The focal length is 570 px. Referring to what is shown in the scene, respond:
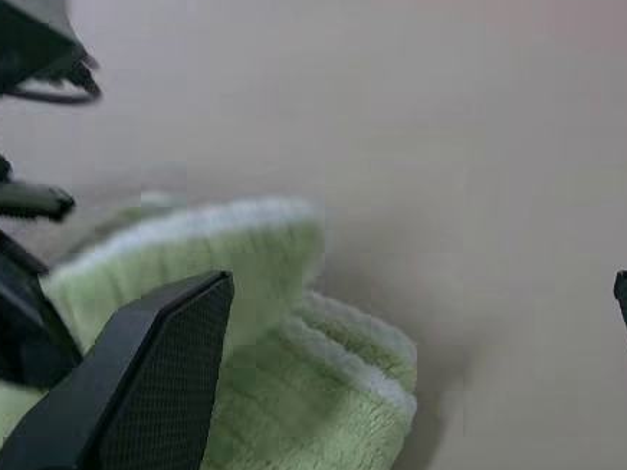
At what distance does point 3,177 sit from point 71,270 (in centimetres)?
6.5

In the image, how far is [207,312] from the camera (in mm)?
92

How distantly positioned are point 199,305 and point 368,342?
0.13 meters

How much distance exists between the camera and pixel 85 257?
157 millimetres

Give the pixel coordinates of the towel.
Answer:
(269, 372)

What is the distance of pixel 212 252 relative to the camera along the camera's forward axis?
6.19 inches

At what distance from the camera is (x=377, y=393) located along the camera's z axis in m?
0.20

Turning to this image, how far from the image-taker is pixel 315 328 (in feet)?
0.71

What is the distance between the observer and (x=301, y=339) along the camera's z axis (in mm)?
211

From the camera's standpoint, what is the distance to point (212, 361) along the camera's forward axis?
9.4cm

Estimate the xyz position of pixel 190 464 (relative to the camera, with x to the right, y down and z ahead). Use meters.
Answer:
(-0.017, 0.032, 0.081)

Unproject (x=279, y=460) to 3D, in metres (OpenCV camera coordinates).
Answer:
(-0.011, 0.072, 0.183)

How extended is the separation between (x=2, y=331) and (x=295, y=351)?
3.72 inches

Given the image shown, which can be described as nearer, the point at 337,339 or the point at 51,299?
the point at 51,299

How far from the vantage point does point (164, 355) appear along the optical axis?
0.07 meters

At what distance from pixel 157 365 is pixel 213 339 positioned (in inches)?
0.93
